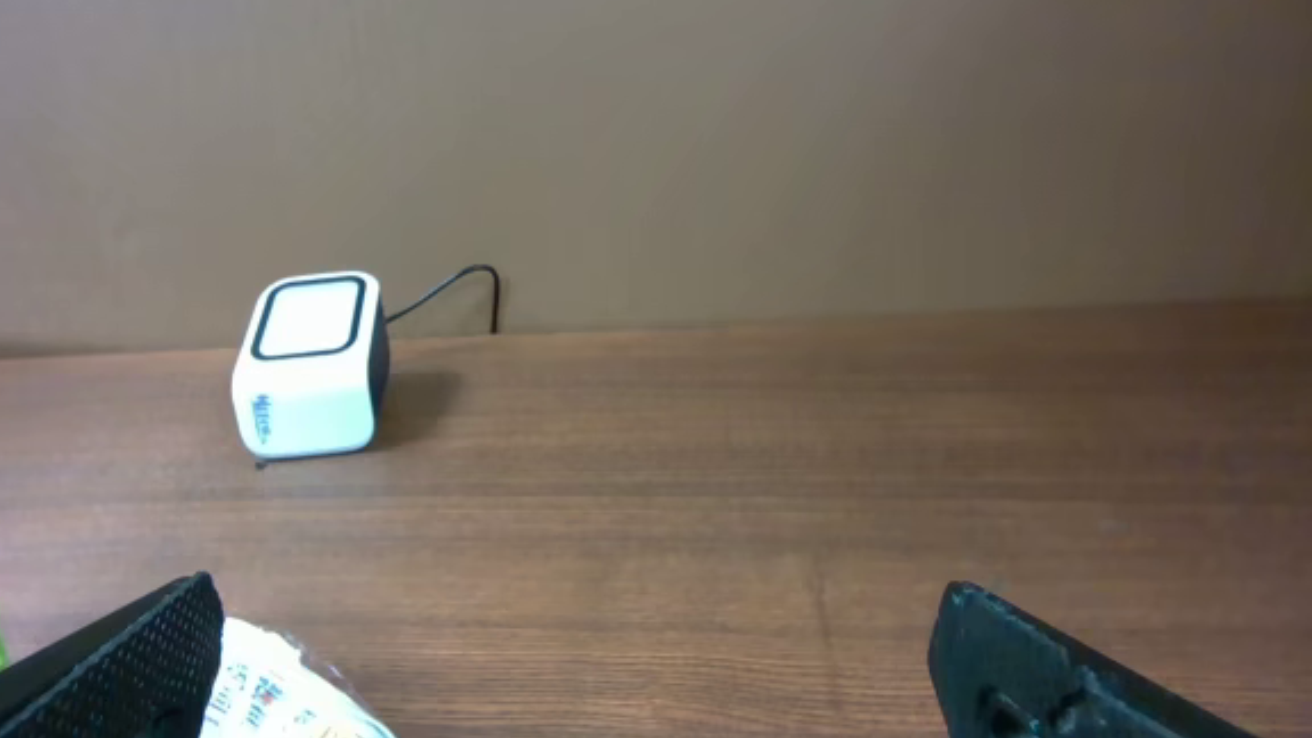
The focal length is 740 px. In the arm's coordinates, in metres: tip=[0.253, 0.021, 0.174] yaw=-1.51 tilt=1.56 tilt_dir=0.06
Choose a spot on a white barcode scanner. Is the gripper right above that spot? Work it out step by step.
White barcode scanner: at (313, 367)
Spot straight below the gripper: below the image
Gap right in the image: about -0.181 m
Gap up in the image: about 0.351 m
Image right, in the arm's axes = (cos(yaw), sin(yaw)) = (cos(-1.51), sin(-1.51)) = (0.061, -0.998)
Image up, in the arm's axes = (-sin(yaw), cos(yaw)) = (0.998, 0.061)
Move = gap right * image right + gap up * image up = -0.181 * (0.061, -0.998) + 0.351 * (0.998, 0.061) = (0.339, 0.202) m
New position = tip + move = (0.253, 0.021) + (0.339, 0.202) = (0.592, 0.223) m
Length of the move = sqrt(0.339^2 + 0.202^2) = 0.395 m
Lined up (within 0.02 m)? 0.395 >= 0.02, so no
